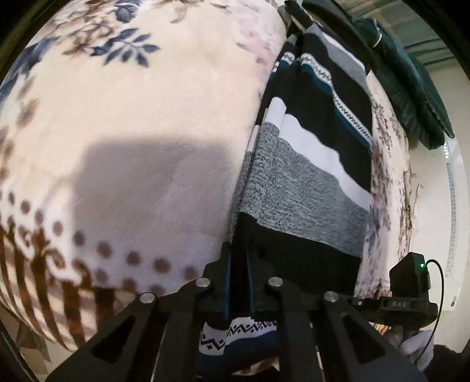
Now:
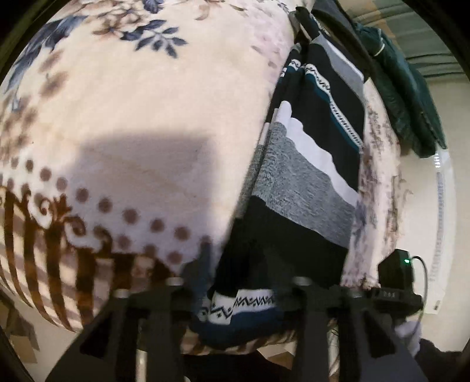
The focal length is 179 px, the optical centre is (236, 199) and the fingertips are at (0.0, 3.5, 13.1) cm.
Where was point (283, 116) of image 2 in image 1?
[274, 115]
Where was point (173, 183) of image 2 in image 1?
[147, 210]
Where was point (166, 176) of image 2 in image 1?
[139, 203]
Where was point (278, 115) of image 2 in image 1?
[267, 115]
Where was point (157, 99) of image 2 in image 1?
[126, 115]
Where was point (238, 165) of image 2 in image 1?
[223, 181]
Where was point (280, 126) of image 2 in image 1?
[268, 126]
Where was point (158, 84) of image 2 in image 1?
[128, 98]
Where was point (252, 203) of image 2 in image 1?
[240, 221]
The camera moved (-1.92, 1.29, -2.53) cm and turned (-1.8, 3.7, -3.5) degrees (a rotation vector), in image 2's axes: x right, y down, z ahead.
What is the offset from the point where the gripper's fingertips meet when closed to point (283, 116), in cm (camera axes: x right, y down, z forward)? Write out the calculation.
Match in image 1: (274, 115)
Lens distortion: too large to triangulate
Estimated depth: about 17.4 cm
Right of the camera: about 5.1 cm
Down from the camera: about -8.9 cm
Offset = (right, down, depth) - fingertips = (5.1, -8.9, 17.4) - (0.0, 3.5, 13.1) = (5.1, -12.4, 4.3) cm
Between the fingers? no
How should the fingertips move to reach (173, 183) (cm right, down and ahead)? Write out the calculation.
Match in image 1: (147, 210)
Lens distortion: too large to triangulate
Estimated depth: about 13.2 cm
Right of the camera: about -4.9 cm
Down from the camera: about -1.3 cm
Offset = (right, down, depth) - fingertips = (-4.9, -1.3, 13.2) - (0.0, 3.5, 13.1) = (-4.9, -4.8, 0.1) cm
Between the fingers? no
